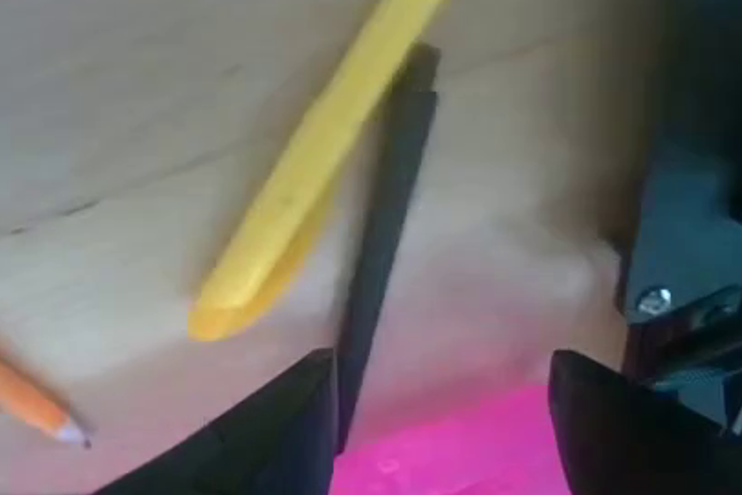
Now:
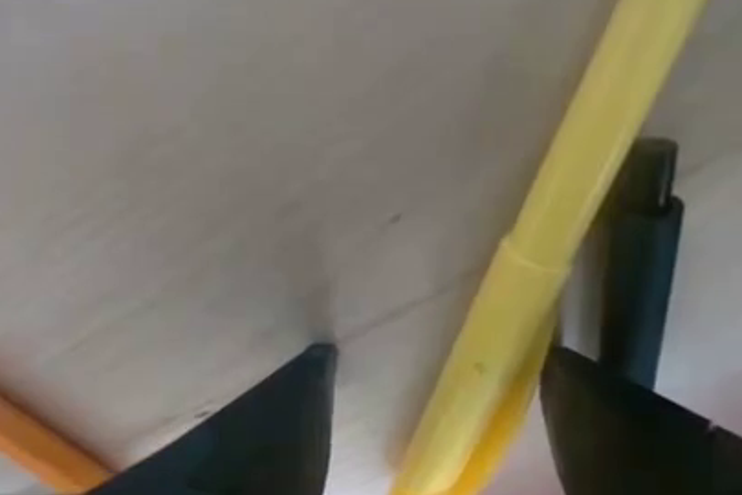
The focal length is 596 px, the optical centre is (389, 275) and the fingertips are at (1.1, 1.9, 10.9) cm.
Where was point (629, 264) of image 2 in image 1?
[399, 135]
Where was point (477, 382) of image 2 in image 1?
[280, 213]
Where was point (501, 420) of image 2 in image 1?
[287, 251]
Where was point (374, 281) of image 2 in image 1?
[200, 124]
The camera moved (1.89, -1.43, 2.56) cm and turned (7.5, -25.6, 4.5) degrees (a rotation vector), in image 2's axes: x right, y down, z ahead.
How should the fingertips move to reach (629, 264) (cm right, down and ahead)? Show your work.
Match in image 1: (399, 135)
Lens distortion: small
With the camera's turn undone = (399, 135) rotated by (-7.5, 25.6, -4.5) degrees = (674, 194)
Parallax in y = 194 − 264 = -70 px
Pixels from centre = 194 − 275 = -81 px
Depth = (focal length × move down − pixels from centre × move ahead) / parallax = (596 × (-1.43) − (-81) × 2.56) / (-70) = (-852.28 − (-207.36)) / (-70) = -644.92 / (-70) = 9.2 cm
Right of the camera = (x − centre x) × depth / focal length = (629 − 389) × 9.2 / 596 = 3.7 cm
Down from the camera = (y − centre y) × depth / focal length = (264 − 275) × 9.2 / 596 = -0.2 cm
Offset = (right, down, depth) − fingertips = (3.7, -0.2, 9.2) − (1.1, 1.9, 10.9) = (2.6, -2.1, -1.7) cm
Would closing now pinch that exact spot? no
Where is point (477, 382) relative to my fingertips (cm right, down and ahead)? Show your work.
Match in image 1: (280, 213)
Lens distortion: small
With the camera's turn undone = (280, 213) rotated by (-7.5, 25.6, -4.5) degrees = (550, 290)
Parallax in y = 290 − 382 = -92 px
Pixels from centre = 290 − 275 = 15 px
Depth = (focal length × move down − pixels from centre × move ahead) / parallax = (596 × (-1.43) − 15 × 2.56) / (-92) = (-852.28 − 38.4) / (-92) = -890.68 / (-92) = 9.7 cm
Right of the camera = (x − centre x) × depth / focal length = (477 − 389) × 9.7 / 596 = 1.4 cm
Down from the camera = (y − centre y) × depth / focal length = (382 − 275) × 9.7 / 596 = 1.7 cm
Offset = (right, down, depth) − fingertips = (1.4, 1.7, 9.7) − (1.1, 1.9, 10.9) = (0.3, -0.2, -1.2) cm
Would closing now pinch that exact spot? yes
